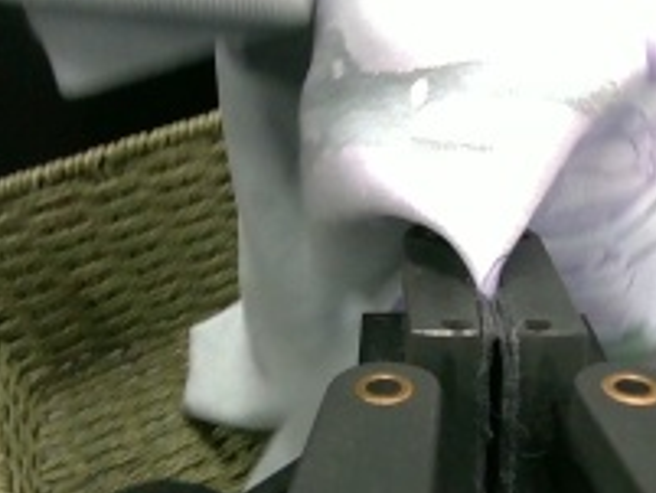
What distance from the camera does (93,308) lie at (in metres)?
0.370

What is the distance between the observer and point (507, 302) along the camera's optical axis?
87mm

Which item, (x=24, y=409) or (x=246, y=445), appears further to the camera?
(x=24, y=409)

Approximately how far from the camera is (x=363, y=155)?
0.105 metres

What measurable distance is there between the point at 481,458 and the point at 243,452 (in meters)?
0.246

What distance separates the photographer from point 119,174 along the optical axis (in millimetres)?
344

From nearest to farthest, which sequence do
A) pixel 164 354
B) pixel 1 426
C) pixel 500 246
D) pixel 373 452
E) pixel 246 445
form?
1. pixel 373 452
2. pixel 500 246
3. pixel 1 426
4. pixel 246 445
5. pixel 164 354

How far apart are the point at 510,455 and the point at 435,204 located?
0.115ft

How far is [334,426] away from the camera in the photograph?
0.217ft

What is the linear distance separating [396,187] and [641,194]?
1.92 inches

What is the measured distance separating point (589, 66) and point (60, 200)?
0.289m

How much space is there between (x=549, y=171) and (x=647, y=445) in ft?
0.160

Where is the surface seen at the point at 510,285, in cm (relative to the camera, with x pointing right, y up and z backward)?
(2.4, -0.5, -9.2)

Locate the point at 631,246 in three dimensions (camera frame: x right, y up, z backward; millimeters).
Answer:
(56, 0, -125)

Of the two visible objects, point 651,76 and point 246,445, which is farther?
point 246,445

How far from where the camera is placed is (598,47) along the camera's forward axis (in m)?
0.100

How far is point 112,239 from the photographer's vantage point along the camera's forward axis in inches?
14.06

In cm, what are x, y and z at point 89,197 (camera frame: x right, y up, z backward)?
(-11.0, 2.3, -34.4)

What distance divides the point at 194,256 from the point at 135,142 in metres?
0.068

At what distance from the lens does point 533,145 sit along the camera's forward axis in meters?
0.099

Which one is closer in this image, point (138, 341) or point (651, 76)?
point (651, 76)

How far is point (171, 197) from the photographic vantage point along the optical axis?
358 mm

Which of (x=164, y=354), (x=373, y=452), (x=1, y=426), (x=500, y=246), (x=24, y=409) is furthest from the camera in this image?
(x=164, y=354)
